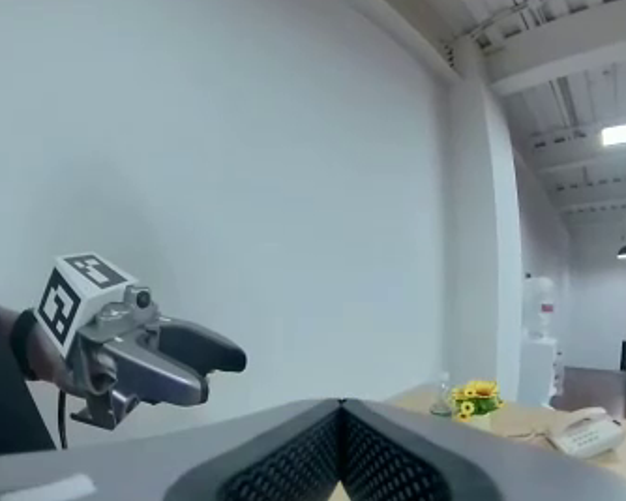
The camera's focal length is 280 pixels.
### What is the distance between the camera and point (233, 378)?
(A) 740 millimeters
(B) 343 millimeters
A

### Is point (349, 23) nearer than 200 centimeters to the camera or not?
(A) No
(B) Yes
B

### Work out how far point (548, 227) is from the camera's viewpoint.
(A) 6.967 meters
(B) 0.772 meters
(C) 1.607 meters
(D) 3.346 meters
D

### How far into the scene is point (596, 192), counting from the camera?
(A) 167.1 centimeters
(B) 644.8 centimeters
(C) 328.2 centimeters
C

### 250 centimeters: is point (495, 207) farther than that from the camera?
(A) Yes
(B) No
B

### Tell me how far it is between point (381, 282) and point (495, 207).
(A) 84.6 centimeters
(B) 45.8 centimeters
A

